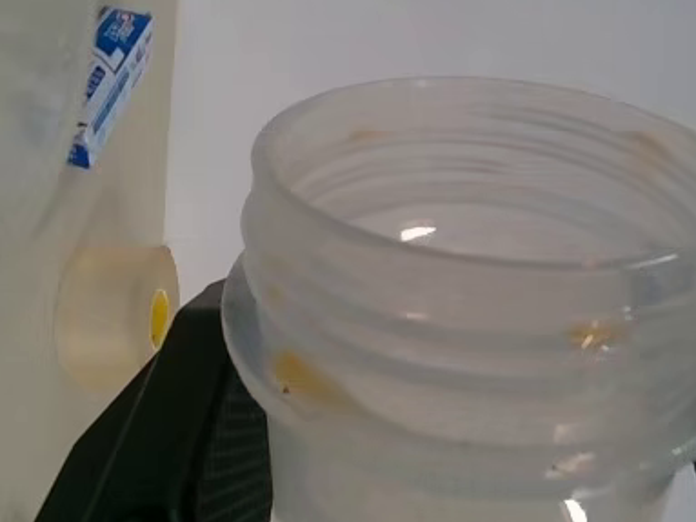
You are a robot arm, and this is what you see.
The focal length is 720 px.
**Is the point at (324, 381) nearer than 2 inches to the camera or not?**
no

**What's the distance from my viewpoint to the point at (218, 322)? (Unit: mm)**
Approximately 74 millimetres.

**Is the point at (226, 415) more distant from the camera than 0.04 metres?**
yes

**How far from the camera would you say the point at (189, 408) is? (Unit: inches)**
Somewhere near 2.6 inches.

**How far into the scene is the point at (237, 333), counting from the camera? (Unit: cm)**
I'd say 7.3 centimetres.

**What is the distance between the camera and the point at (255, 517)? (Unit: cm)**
The depth is 7.5 centimetres.

